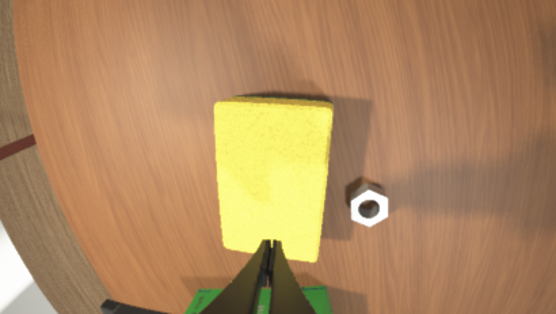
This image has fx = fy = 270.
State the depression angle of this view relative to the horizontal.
67 deg.
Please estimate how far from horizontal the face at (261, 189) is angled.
0 deg.
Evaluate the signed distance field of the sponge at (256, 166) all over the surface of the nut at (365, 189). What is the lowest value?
1.9 centimetres.
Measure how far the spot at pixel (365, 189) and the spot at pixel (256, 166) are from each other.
7.7 centimetres.
